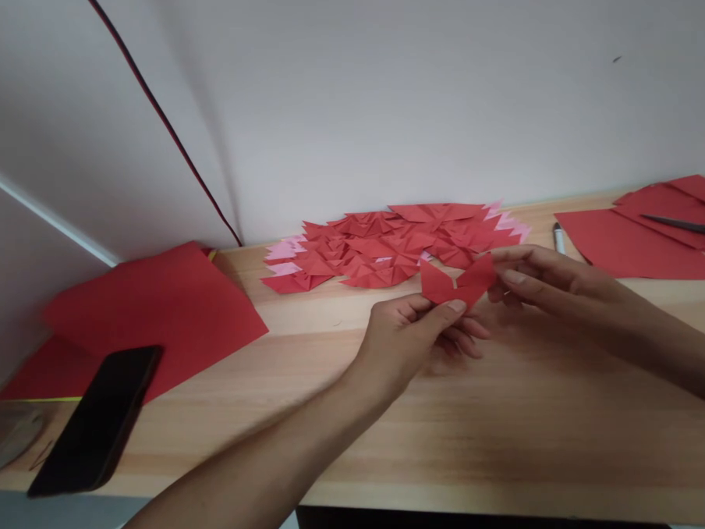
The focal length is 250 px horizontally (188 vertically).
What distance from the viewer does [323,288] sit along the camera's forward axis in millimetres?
341

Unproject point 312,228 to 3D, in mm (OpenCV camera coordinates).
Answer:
(-65, -77, 397)

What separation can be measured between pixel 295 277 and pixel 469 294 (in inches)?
9.05

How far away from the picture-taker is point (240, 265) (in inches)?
16.81

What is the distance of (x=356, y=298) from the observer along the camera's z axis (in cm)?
31.9

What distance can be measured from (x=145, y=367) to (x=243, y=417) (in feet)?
0.531

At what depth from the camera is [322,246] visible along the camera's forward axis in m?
0.372

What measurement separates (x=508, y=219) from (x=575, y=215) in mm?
86

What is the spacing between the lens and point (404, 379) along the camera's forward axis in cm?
17.8

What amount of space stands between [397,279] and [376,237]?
0.088m

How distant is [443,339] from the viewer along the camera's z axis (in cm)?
22.9

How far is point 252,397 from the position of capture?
0.262 meters

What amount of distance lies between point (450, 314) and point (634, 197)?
377mm

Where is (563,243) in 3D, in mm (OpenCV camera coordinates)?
(263, -35, 306)

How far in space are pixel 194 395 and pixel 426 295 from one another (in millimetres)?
294

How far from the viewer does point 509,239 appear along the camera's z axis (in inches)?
12.45

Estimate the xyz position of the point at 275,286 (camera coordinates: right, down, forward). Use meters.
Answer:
(-0.111, 0.042, 0.359)

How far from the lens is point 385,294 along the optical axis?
31.4cm
